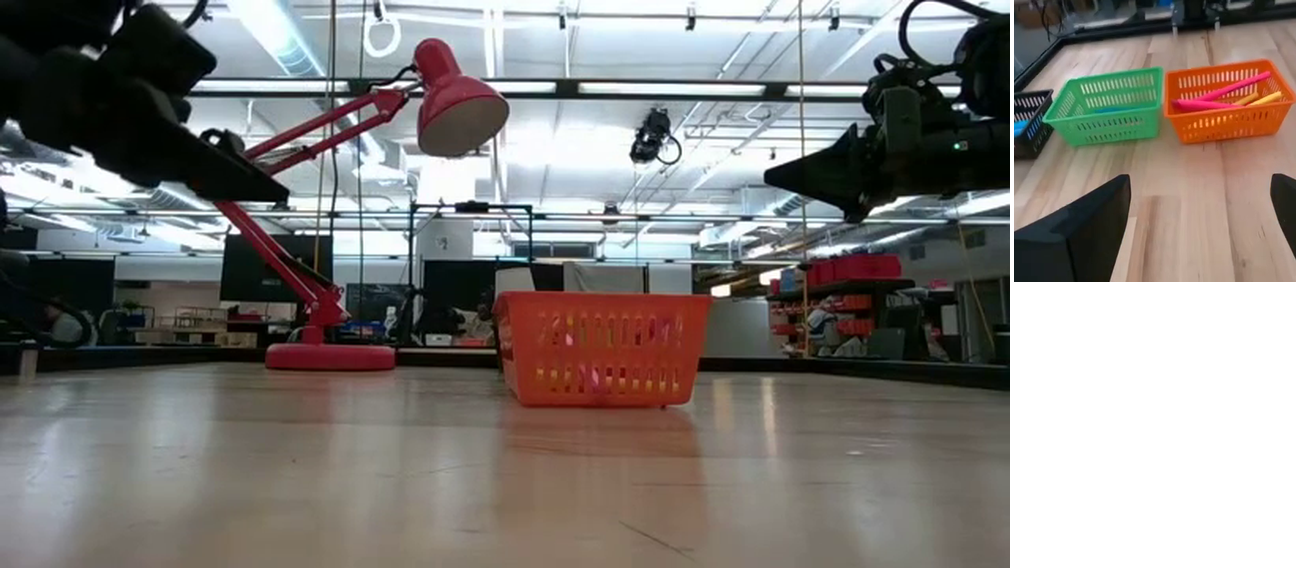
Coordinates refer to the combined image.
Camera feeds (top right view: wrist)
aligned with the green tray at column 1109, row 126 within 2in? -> no
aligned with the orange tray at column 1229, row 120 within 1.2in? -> no
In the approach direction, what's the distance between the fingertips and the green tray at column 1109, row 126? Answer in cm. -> 22.0cm
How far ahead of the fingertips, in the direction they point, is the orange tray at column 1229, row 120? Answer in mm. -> 197mm
